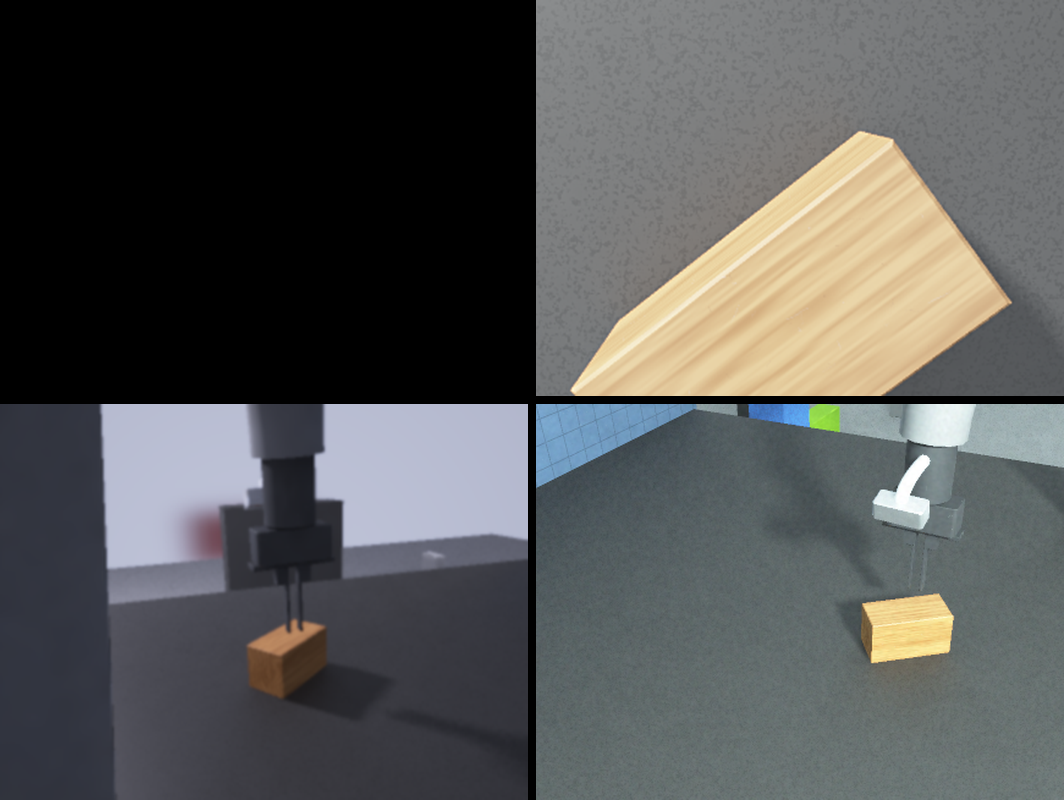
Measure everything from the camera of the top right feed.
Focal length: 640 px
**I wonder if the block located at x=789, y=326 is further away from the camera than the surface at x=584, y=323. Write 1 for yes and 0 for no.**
0

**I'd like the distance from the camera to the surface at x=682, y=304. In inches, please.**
6.2

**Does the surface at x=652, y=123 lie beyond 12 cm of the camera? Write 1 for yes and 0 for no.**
1

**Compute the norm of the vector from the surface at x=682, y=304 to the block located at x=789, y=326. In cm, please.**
2.7

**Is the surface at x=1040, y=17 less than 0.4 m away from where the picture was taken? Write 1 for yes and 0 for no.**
1

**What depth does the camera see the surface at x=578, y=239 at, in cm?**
21.2

